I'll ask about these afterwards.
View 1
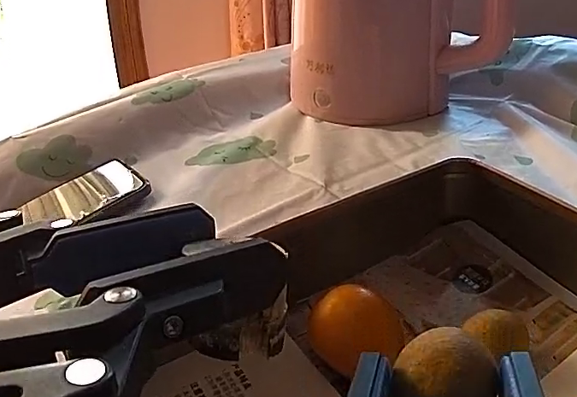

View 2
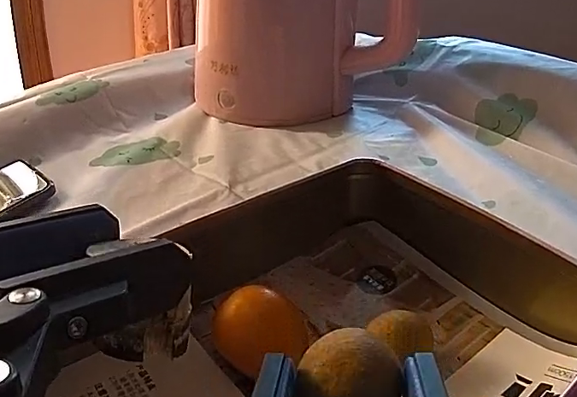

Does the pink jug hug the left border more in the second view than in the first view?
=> Yes
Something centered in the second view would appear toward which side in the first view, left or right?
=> Right
